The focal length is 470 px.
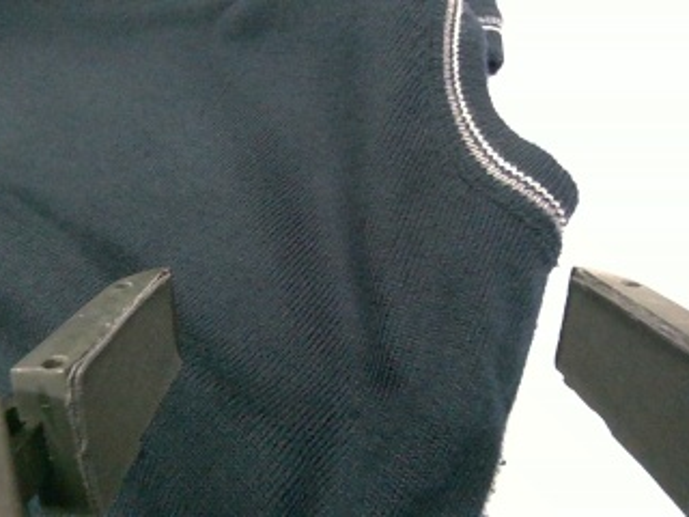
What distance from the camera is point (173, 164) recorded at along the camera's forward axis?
16.8cm

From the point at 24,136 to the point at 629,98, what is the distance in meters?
0.237

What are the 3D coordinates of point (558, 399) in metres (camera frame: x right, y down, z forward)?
(0.065, 0.043, 0.145)

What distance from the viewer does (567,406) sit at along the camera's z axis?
0.473 ft

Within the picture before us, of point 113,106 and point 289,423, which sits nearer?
point 289,423

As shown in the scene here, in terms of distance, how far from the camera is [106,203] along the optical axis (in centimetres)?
16.1

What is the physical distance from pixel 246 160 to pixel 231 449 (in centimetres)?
9.9

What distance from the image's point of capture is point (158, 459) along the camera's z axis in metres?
0.107

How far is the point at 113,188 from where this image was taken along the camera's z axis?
16.4cm

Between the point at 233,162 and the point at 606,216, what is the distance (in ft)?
0.420

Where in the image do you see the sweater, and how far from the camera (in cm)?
(244, 216), 15.6 cm

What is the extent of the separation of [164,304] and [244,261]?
5.8 centimetres

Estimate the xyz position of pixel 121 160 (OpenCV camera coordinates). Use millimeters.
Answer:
(-83, -37, 171)

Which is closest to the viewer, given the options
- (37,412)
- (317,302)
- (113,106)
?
(37,412)

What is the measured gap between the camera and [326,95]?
18.3cm

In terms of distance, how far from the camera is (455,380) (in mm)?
125

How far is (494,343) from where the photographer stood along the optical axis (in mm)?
129
